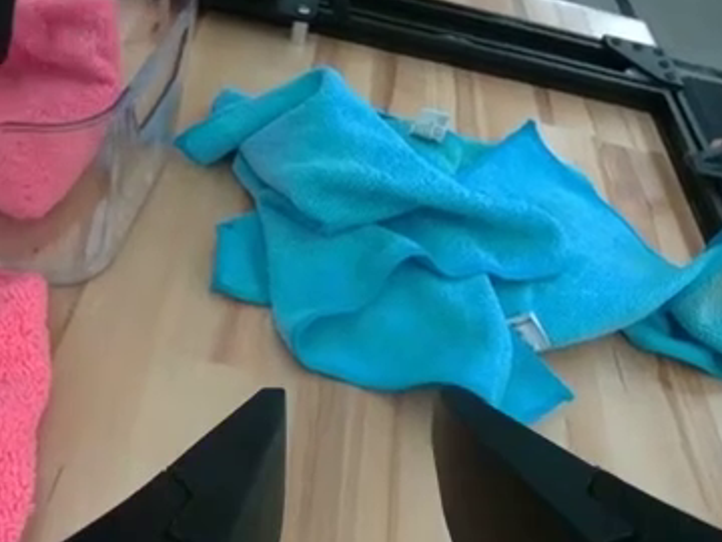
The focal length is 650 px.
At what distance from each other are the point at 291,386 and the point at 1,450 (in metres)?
0.130

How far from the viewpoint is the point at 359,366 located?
1.049 ft

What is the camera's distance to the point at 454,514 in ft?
0.312

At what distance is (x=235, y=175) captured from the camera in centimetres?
39.9

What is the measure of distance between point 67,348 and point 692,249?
40.2 centimetres

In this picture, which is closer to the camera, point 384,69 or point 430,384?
point 430,384

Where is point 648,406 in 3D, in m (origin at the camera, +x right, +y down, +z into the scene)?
(0.154, 0.073, 0.359)

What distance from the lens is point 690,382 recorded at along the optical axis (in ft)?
1.242

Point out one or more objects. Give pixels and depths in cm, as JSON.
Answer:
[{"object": "folded pink towel", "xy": [15, 107], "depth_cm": 33.9}]

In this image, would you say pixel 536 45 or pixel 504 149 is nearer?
pixel 504 149

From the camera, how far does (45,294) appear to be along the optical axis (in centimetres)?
29.2

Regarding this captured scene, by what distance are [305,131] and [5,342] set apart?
0.181m

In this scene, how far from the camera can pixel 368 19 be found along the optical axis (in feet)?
1.779

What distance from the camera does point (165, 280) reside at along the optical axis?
1.093ft

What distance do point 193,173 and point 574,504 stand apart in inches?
14.07

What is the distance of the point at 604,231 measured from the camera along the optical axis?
16.75 inches

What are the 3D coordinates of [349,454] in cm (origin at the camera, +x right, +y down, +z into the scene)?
(-0.6, 8.4, 29.4)

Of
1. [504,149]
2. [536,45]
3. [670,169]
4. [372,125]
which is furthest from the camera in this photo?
[536,45]
